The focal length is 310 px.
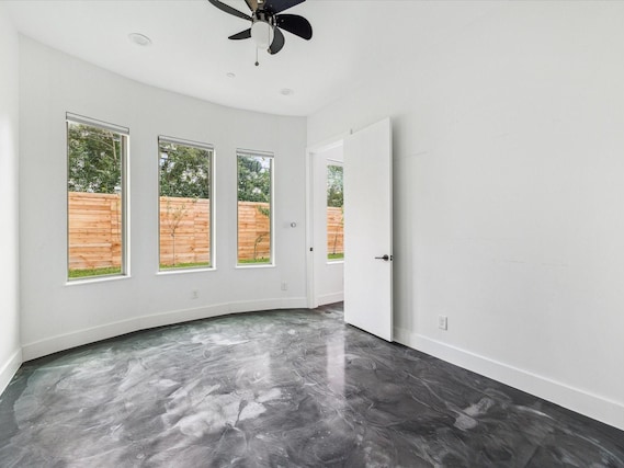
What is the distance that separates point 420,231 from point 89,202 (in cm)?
353

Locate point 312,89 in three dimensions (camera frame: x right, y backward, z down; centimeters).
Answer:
(0, -386, -178)

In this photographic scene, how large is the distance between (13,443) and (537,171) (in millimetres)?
3757

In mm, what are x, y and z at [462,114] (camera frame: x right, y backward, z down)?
(1312, -2765, -1045)

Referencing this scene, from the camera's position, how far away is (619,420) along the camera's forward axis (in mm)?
1928

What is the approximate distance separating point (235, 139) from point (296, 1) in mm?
2575

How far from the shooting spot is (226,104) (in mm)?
4294

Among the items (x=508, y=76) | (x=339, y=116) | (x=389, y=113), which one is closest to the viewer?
(x=508, y=76)

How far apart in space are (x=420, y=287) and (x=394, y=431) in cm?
153

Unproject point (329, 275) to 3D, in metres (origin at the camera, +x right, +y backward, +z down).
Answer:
(0.28, -5.08, 0.68)

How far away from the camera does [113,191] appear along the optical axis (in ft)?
11.7

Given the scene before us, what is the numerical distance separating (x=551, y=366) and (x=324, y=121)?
369 centimetres

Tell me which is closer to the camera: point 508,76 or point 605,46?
point 605,46

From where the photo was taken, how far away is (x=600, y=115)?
202cm

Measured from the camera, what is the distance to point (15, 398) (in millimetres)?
2222

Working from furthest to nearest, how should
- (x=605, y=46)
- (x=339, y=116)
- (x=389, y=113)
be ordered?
(x=339, y=116)
(x=389, y=113)
(x=605, y=46)

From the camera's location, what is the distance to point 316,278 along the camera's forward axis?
485cm

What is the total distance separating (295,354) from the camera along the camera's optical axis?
3.04m

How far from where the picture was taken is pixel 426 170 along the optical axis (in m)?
3.07

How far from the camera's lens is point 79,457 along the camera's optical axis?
165cm

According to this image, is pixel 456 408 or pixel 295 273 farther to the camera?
pixel 295 273

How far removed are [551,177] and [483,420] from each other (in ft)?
5.60

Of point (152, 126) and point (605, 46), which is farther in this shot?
point (152, 126)
